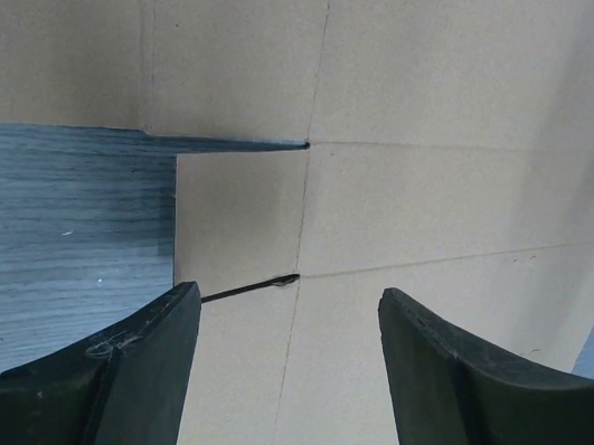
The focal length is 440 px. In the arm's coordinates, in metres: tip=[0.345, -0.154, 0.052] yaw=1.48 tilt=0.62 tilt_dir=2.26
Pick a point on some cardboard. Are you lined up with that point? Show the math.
Cardboard: at (436, 193)
Going straight down, the gripper lands at: (241, 241)
Offset right in the image ≈ 0.105 m
Offset up in the image ≈ 0.005 m
Image right, in the arm's axes = (cos(yaw), sin(yaw)) = (cos(1.48), sin(1.48)) = (0.091, 0.996)
Image up, in the arm's axes = (-sin(yaw), cos(yaw)) = (-0.996, 0.091)
Move = offset right · image right + offset up · image up = 0.105 · (0.091, 0.996) + 0.005 · (-0.996, 0.091) = (0.005, 0.105) m
Target = tip + move = (0.345, -0.154) + (0.005, 0.105) = (0.350, -0.049) m
Length of the move = √(0.005² + 0.105²) = 0.105 m
Lined up (within 0.02 m)? 0.105 ≥ 0.02, so no
